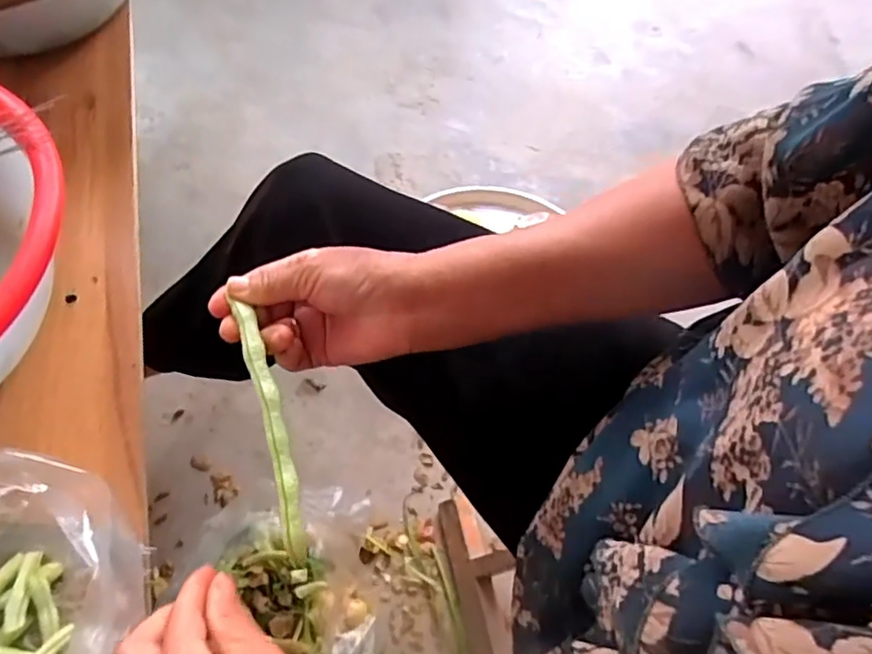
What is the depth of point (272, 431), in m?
0.349
